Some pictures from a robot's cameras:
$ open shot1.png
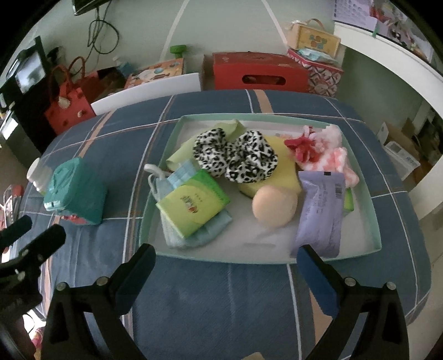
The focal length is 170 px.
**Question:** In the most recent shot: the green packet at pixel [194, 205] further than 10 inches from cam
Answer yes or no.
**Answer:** no

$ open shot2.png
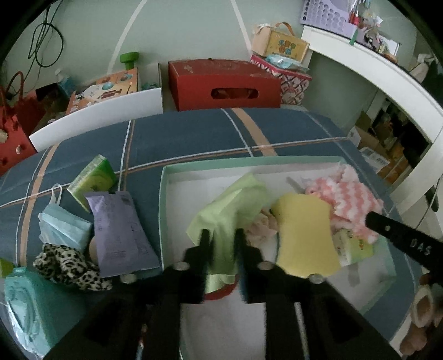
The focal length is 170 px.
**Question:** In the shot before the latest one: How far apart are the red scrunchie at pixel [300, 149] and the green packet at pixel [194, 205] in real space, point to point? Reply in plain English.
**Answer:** Best guess: 5.4 inches.

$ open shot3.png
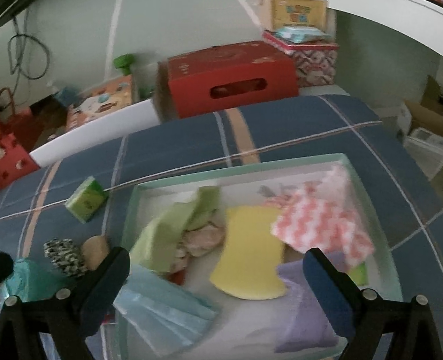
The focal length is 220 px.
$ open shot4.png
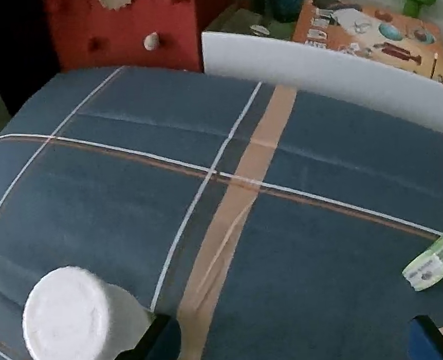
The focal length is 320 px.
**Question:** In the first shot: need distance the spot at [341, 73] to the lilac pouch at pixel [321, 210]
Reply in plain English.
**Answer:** Close to 27.9 inches.

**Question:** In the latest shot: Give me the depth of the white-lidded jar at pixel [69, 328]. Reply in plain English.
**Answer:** About 4.6 inches from the camera.

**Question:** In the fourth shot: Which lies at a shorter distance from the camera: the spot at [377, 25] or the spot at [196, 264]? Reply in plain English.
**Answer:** The spot at [196, 264], I think.

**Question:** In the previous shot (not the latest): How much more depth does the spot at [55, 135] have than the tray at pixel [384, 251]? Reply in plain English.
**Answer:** That's about 12.2 inches.

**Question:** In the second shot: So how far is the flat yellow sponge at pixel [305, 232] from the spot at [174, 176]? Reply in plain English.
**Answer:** About 6.4 inches.

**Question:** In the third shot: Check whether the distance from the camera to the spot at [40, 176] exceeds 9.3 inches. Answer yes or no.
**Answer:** yes

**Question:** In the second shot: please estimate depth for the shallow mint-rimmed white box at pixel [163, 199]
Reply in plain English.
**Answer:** Around 7.0 inches.

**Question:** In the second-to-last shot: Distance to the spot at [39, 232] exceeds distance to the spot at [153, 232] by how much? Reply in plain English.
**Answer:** That's about 3.8 inches.

